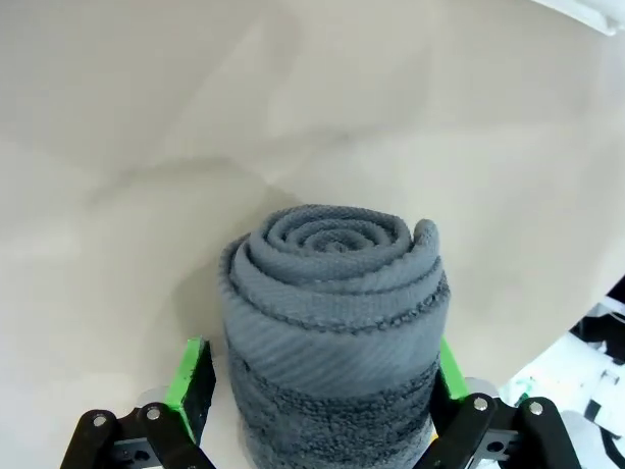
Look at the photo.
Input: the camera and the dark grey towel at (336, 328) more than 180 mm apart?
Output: No
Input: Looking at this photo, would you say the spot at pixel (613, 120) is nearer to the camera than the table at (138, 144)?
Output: No
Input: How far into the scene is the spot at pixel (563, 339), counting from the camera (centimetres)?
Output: Approximately 52.5 cm
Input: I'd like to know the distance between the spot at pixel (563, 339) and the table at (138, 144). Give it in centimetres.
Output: Approximately 68.0 cm
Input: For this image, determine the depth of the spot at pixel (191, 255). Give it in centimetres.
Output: Approximately 13.7 cm
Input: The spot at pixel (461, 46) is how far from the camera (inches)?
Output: Approximately 6.7 in
